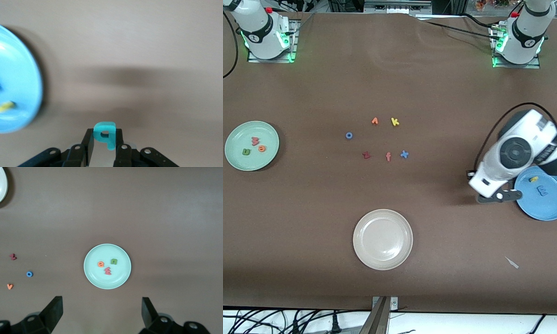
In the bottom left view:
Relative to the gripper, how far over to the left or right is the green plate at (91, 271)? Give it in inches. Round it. 3 in to the left, approximately.
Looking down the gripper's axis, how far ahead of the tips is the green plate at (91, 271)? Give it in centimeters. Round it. Approximately 42 cm.
